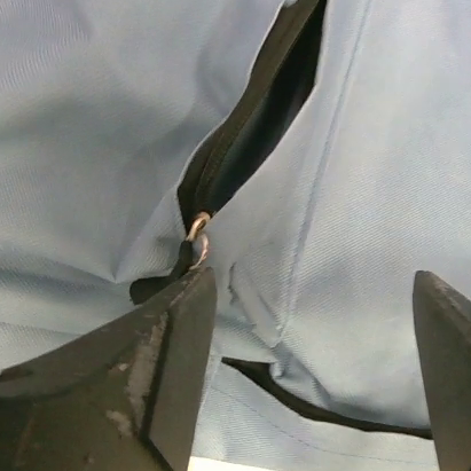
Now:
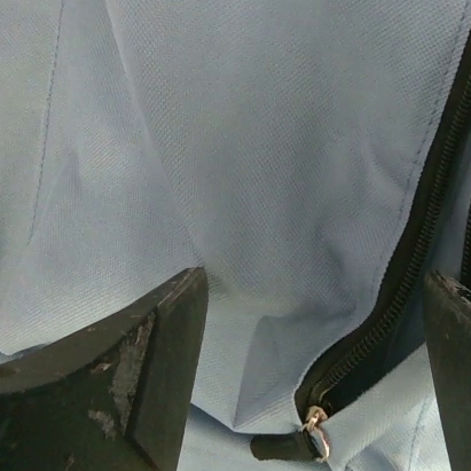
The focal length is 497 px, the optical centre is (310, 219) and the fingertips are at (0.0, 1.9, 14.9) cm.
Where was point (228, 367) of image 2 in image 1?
[103, 213]
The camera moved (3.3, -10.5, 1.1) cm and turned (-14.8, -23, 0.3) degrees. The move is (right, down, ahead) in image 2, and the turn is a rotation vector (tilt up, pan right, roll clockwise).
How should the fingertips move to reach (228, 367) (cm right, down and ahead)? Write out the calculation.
Same point in image 1: (103, 213)
Lens distortion: small
With the camera's turn undone = (103, 213) rotated by (14.8, 23, -0.3) degrees = (311, 86)
Parallax in y = 86 - 367 = -281 px
Pixels from centre = 86 - 219 = -133 px
Depth = (focal length * move down - pixels from centre * move ahead) / parallax = (497 * (-10.5) - (-133) * 1.1) / (-281) = (-5218.5 - (-146.3)) / (-281) = -5072.2 / (-281) = 18.1 cm
Right of the camera = (x - centre x) * depth / focal length = (228 - 310) * 18.1 / 497 = -3.0 cm
Down from the camera = (y - centre y) * depth / focal length = (367 - 219) * 18.1 / 497 = 5.4 cm
Offset = (right, down, depth) - fingertips = (-3.0, 5.4, 18.1) - (0.0, 1.9, 14.9) = (-3.0, 3.5, 3.2) cm
Between the fingers? no
